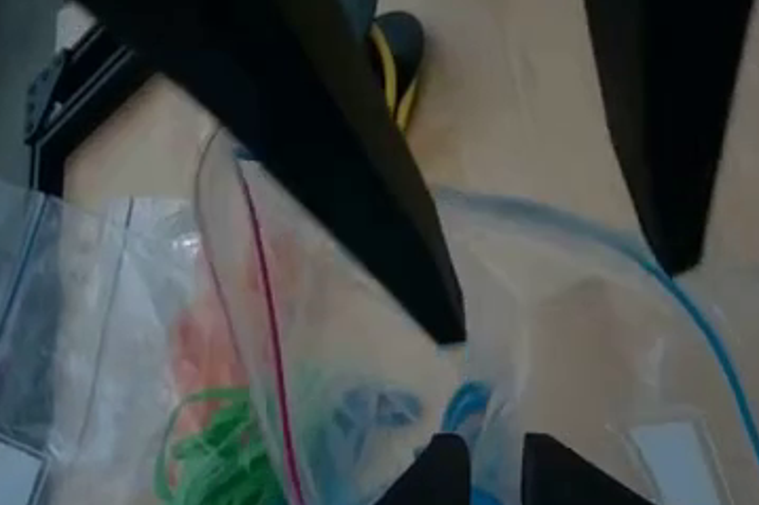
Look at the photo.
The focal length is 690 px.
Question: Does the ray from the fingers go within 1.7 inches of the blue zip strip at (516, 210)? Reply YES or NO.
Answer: YES.

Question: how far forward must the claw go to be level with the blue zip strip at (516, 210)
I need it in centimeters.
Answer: 17.9 centimeters.

